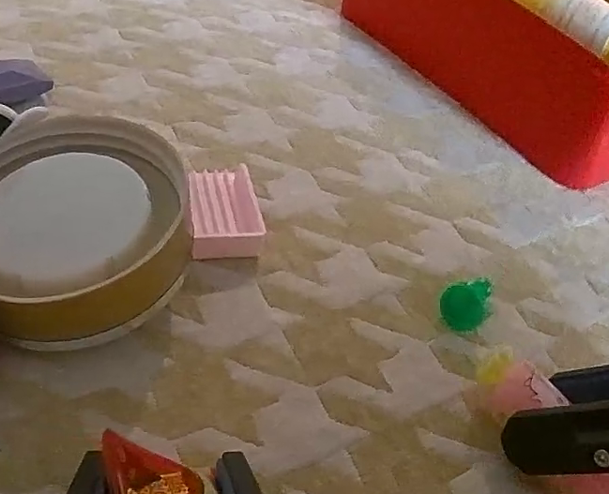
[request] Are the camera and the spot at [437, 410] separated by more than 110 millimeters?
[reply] Yes
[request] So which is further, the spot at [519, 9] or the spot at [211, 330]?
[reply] spot at [519, 9]
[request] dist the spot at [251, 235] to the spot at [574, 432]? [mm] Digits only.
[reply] 116
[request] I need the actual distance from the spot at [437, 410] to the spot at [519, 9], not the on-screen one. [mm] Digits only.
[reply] 194
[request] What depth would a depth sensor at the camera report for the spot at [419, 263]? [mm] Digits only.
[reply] 251
